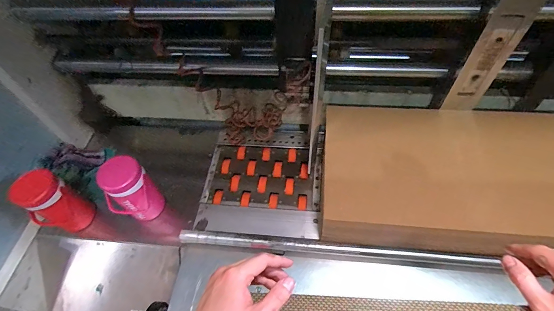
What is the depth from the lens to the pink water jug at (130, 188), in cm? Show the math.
Edges: (108, 159), (150, 220)
Real size parallel to the image plane ≈ 22.7 cm
Size in pixels = √((150 - 108)² + (220 - 159)²) = 74 px
Focal length ≈ 310 px
Distance from the camera = focal length × real size / size in pixels = 310 × 22.7 / 74 = 95.1 cm
